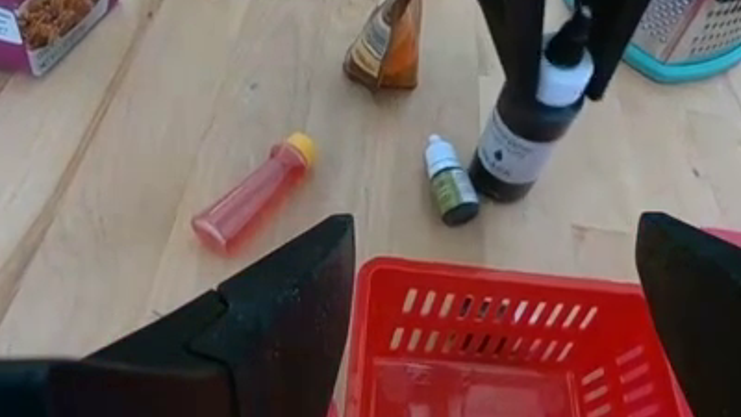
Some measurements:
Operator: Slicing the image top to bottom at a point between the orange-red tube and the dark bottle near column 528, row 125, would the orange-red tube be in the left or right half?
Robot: Left
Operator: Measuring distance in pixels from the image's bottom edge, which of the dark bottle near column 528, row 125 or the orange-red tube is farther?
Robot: The dark bottle
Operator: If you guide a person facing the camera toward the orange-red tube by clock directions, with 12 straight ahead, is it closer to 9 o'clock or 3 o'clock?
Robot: 3 o'clock
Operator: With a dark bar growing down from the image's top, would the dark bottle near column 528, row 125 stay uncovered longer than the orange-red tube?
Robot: No
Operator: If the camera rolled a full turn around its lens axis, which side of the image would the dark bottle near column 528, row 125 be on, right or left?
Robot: Right
